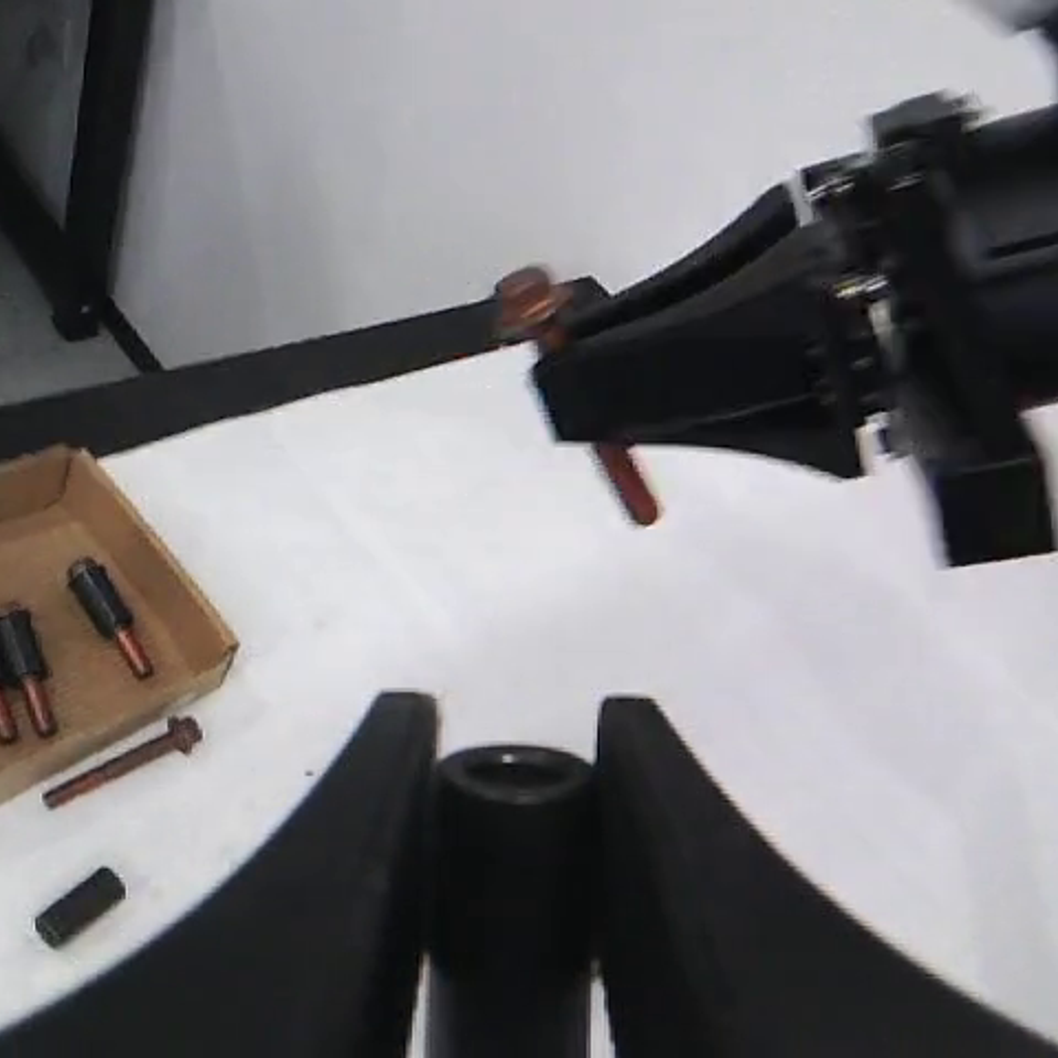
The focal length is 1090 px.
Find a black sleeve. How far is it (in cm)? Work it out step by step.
Pixel: (512, 882)
Edge pixels: (434, 899), (590, 905)
Span in the image = sqrt((590 - 434)^2 + (905 - 899)^2) = 156 px
Actual span ≈ 1.5 cm
Distance from the camera = focal length * actual span / span in the image = 1090 * 1.5 / 156 = 10.5 cm
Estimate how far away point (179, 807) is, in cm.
51.9
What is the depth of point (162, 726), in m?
0.542
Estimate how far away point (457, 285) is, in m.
1.122
